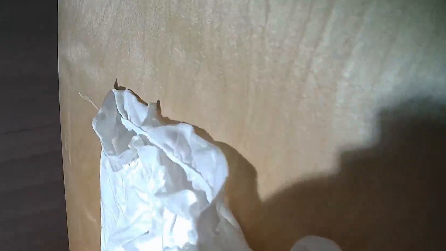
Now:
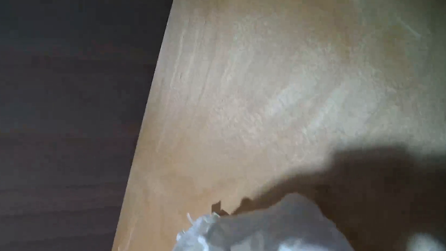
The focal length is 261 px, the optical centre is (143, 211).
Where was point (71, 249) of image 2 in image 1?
[41, 197]
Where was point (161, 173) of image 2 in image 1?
[74, 37]
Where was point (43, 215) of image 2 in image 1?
[6, 163]
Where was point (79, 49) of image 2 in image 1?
out of view
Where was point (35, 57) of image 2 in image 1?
out of view
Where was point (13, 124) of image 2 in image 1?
out of view
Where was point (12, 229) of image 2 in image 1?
out of view
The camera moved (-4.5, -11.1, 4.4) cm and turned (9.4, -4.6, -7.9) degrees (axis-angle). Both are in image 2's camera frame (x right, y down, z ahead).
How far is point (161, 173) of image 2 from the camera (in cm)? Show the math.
Match in image 1: (74, 37)
Lens distortion: too large to triangulate
Estimated depth ≈ 24.7 cm
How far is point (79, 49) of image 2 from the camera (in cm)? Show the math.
Match in image 1: out of view, so can't triangulate
Estimated depth ≈ 65.0 cm
